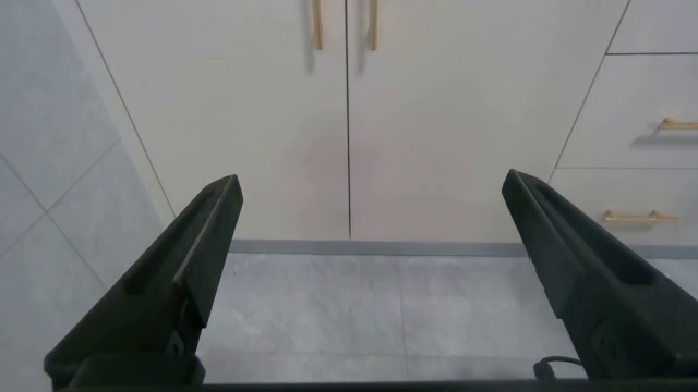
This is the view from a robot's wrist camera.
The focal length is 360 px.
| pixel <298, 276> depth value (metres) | 0.950 |
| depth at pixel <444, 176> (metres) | 0.752 |
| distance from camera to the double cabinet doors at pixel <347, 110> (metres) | 0.651 |
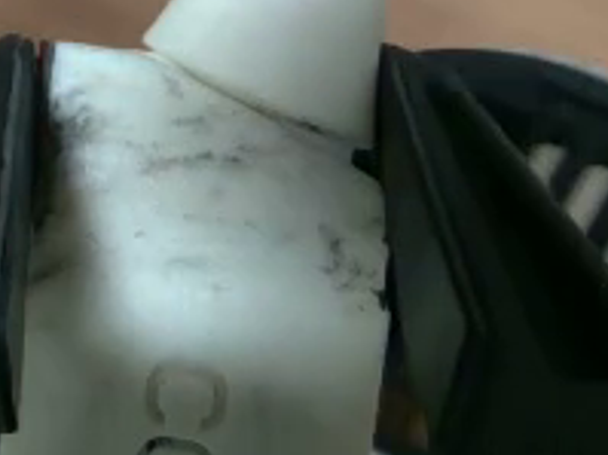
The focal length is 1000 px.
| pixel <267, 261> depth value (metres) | 0.125 |
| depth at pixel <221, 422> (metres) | 0.122 |
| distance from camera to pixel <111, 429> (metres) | 0.120 |
